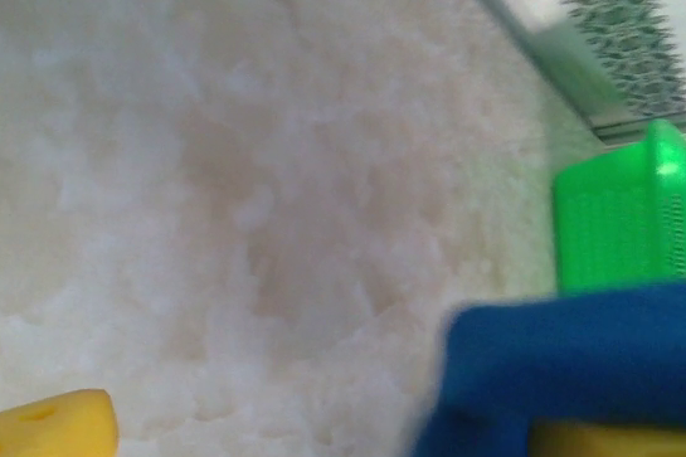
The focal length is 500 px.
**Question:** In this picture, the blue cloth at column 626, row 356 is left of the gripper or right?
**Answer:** Right

